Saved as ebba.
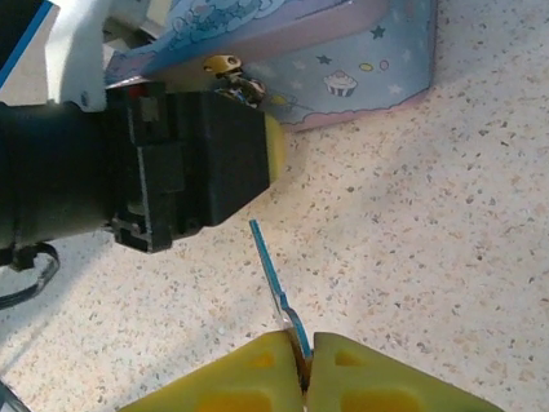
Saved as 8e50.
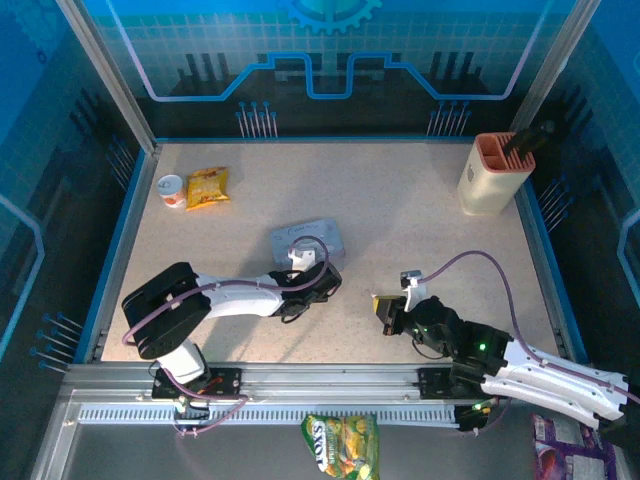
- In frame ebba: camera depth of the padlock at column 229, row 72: 254 millimeters
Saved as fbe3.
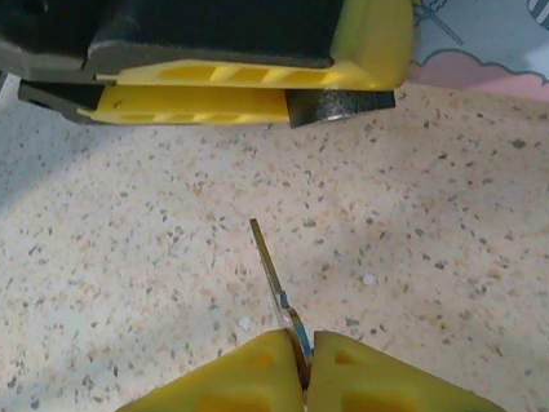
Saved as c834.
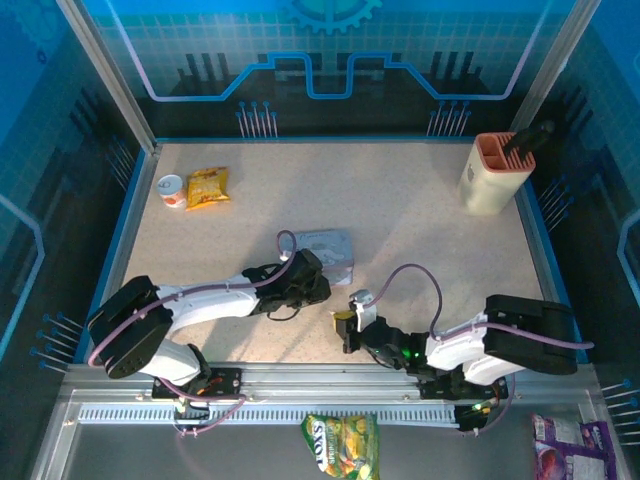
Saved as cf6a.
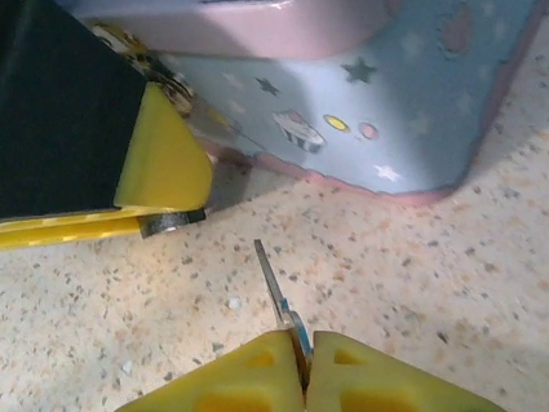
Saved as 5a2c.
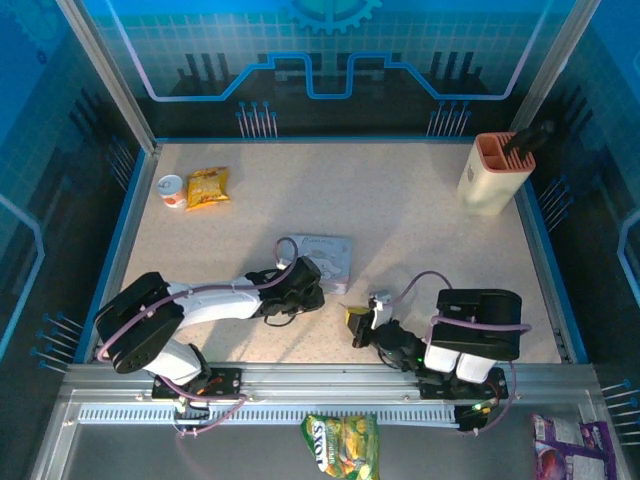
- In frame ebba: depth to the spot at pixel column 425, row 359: 207 millimeters
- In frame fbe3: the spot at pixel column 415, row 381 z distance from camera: 73 millimeters
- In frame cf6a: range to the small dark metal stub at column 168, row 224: 164 millimeters
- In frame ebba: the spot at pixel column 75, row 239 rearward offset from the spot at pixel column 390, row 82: 157 millimeters
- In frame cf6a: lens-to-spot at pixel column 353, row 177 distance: 142 millimeters
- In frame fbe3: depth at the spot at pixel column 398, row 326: 139 millimeters
